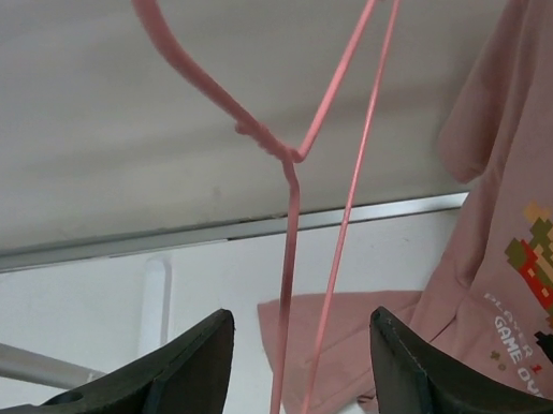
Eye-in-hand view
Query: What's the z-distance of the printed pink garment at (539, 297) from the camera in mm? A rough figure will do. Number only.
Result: 371
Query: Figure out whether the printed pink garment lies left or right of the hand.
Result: right
